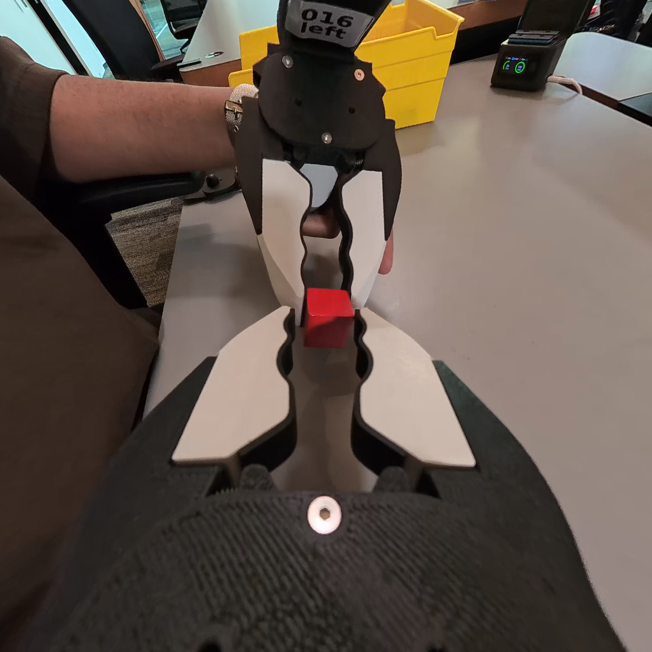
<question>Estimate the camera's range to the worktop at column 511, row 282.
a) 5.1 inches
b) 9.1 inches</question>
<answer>b) 9.1 inches</answer>
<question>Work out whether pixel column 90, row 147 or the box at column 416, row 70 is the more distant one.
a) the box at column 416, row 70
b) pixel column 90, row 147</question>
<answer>a) the box at column 416, row 70</answer>
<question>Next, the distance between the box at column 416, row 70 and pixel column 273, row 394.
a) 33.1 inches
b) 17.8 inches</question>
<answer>b) 17.8 inches</answer>
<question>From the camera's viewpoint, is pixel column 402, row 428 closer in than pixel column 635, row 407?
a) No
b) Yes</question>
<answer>b) Yes</answer>
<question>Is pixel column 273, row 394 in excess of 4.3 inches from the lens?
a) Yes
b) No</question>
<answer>b) No</answer>
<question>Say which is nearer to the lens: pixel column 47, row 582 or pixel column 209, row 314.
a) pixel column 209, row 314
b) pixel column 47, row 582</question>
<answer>b) pixel column 47, row 582</answer>
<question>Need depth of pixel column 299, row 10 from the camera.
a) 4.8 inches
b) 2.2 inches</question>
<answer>a) 4.8 inches</answer>
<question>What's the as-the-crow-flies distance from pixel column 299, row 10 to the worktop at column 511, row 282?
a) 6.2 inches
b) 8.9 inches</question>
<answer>b) 8.9 inches</answer>
